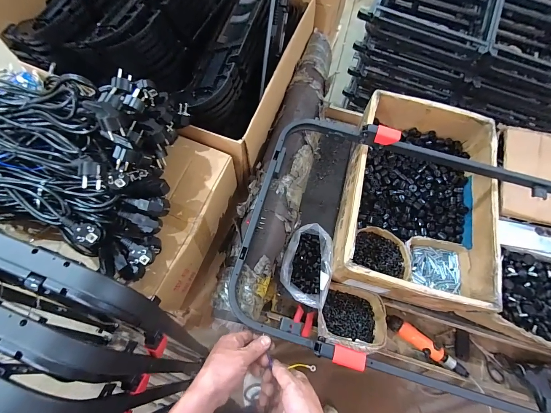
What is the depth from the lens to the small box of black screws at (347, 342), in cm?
68.7
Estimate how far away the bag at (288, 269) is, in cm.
69.9
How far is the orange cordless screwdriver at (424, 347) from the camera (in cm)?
71.5
